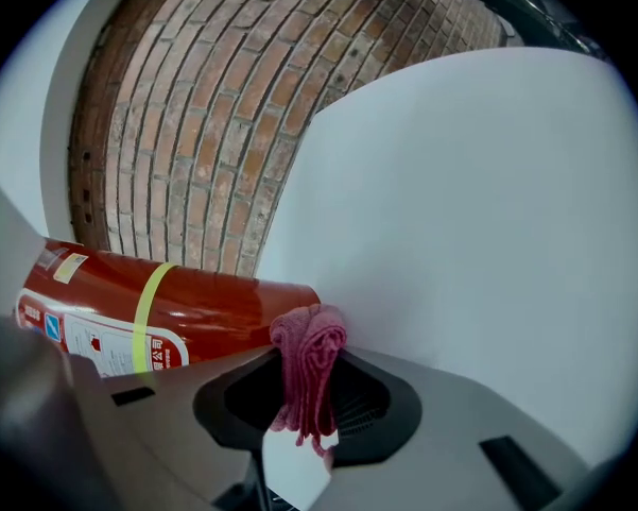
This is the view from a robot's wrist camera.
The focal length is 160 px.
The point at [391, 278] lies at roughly 96 mm from the camera.
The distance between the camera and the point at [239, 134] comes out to 316 mm.
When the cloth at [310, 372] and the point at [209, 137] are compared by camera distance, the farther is the point at [209, 137].
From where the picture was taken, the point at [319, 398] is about 75 mm away.
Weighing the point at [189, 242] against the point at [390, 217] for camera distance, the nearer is the point at [390, 217].
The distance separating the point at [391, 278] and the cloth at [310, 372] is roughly 74 mm.
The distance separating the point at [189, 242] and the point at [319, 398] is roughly 527 mm.
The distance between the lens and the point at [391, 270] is 98 mm.
